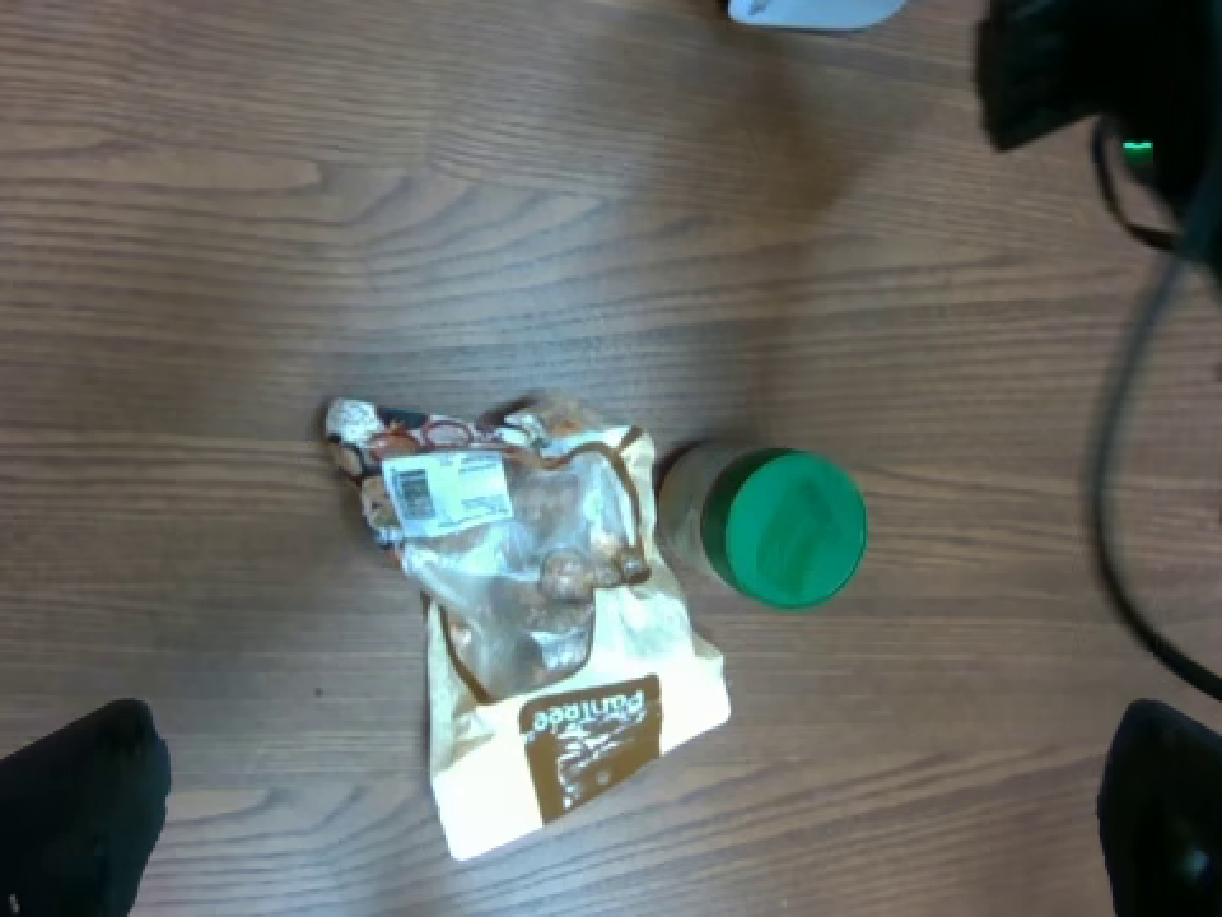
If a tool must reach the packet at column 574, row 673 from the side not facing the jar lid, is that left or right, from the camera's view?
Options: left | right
left

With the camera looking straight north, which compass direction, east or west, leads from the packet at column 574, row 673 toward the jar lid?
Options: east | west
east

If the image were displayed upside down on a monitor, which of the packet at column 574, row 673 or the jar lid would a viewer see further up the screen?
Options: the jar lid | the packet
the packet

